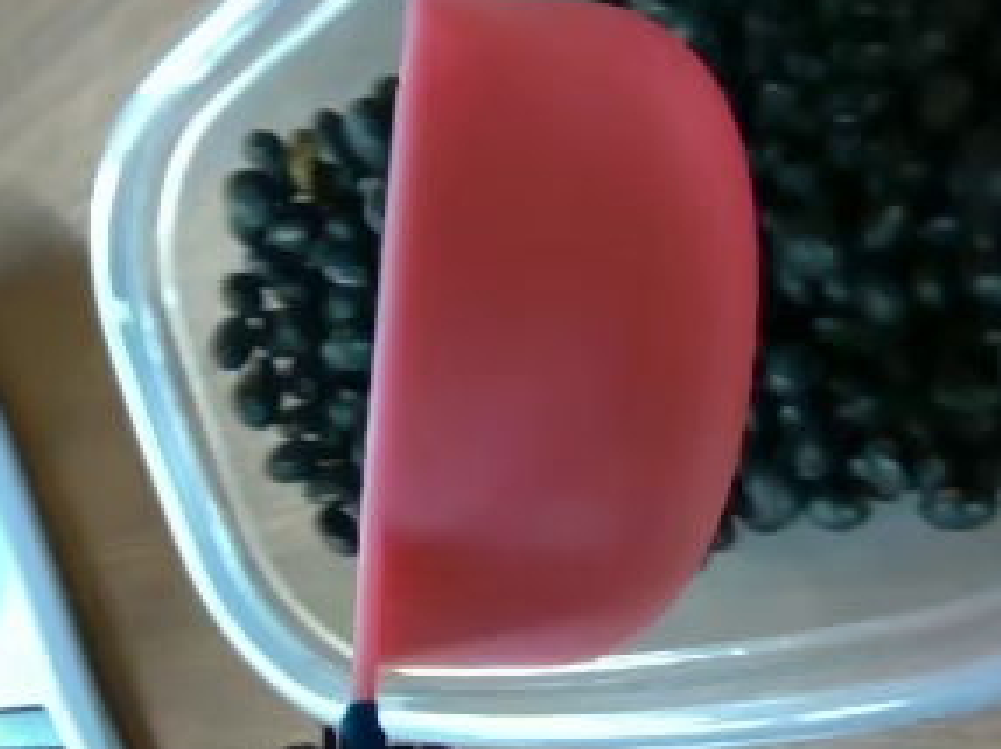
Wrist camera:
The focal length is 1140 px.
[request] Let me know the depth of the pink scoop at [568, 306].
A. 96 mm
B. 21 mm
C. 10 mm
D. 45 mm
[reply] A
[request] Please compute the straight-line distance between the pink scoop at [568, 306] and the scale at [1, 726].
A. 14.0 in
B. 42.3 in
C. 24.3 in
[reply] A
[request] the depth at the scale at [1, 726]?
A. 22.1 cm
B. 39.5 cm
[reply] B
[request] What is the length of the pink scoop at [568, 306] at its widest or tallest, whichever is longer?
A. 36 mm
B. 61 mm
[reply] B
